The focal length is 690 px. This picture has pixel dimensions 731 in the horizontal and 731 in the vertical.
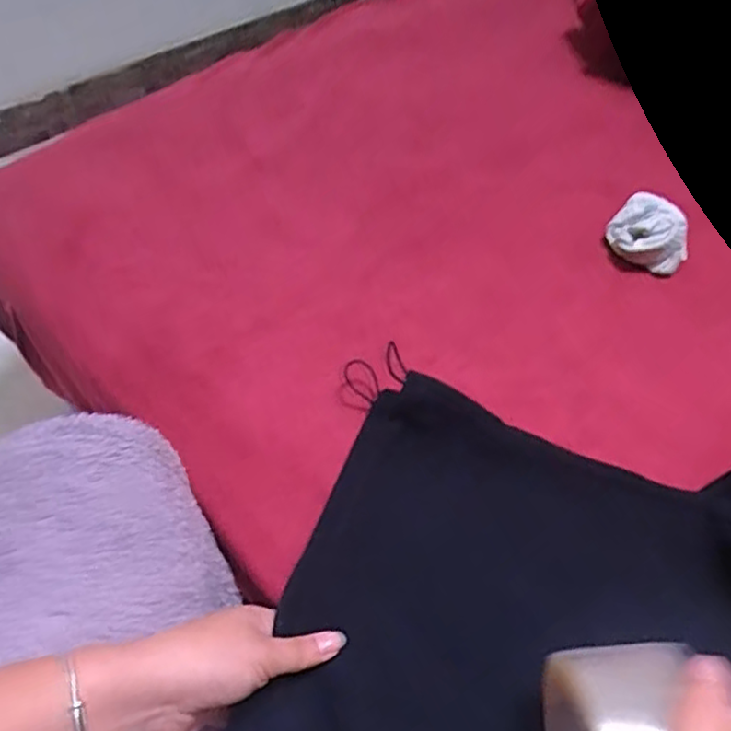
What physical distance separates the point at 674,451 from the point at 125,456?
1.294 ft

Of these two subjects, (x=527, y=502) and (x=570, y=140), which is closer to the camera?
(x=527, y=502)

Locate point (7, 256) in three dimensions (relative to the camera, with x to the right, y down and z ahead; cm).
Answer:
(-35.8, -10.9, 69.0)

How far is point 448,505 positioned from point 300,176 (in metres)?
0.398

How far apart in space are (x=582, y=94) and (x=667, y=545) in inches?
22.18

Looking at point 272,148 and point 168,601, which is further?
point 272,148

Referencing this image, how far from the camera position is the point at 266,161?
2.391 ft

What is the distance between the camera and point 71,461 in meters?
0.448

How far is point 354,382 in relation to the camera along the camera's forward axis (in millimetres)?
537

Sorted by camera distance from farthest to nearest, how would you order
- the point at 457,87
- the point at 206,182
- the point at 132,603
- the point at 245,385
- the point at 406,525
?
1. the point at 457,87
2. the point at 206,182
3. the point at 245,385
4. the point at 406,525
5. the point at 132,603

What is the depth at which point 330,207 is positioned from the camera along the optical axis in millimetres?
685

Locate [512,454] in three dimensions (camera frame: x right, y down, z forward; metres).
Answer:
(0.103, 0.063, 0.485)

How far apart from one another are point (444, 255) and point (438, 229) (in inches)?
1.46

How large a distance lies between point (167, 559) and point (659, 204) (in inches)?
19.76

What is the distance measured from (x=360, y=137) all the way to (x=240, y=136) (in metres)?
0.129

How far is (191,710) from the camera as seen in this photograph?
0.389 meters

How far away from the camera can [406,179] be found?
71.5cm

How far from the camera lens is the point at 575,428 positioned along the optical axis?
53.2 centimetres

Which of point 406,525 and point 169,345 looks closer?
point 406,525

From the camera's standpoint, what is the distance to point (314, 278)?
0.628 metres

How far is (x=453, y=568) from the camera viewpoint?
0.460 meters

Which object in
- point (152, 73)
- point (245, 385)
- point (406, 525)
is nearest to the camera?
point (406, 525)

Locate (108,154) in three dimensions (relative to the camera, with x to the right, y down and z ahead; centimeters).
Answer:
(-26.6, -21.8, 71.2)
